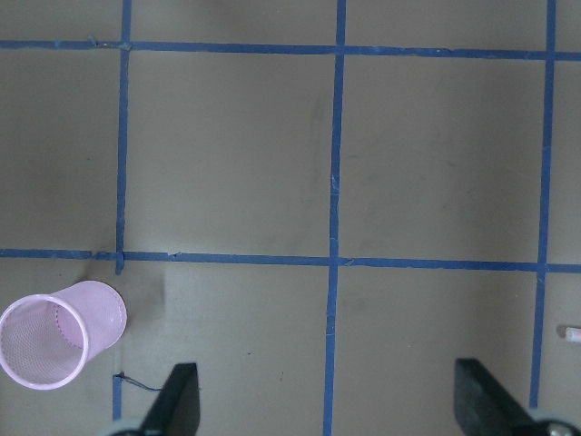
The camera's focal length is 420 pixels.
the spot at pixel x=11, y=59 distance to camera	0.481 m
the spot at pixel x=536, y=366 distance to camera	0.486 m
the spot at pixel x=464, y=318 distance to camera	0.485 m
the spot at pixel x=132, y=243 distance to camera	0.487 m
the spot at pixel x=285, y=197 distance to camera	0.483 m
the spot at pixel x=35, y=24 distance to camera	0.479 m
